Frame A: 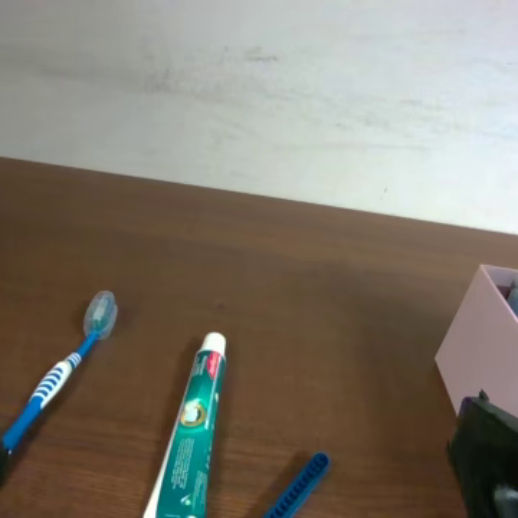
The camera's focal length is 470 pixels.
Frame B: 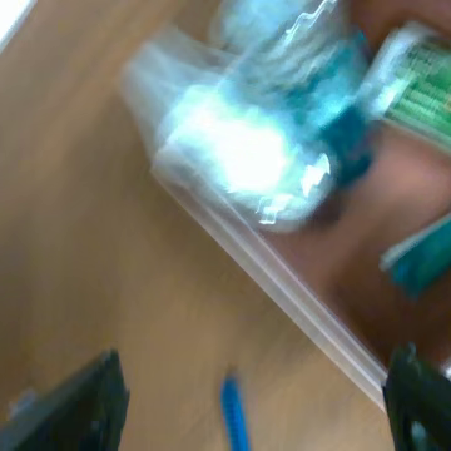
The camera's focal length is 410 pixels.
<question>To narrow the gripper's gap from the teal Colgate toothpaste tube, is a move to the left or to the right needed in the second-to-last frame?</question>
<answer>left</answer>
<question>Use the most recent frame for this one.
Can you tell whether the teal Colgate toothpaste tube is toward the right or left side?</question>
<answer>right</answer>
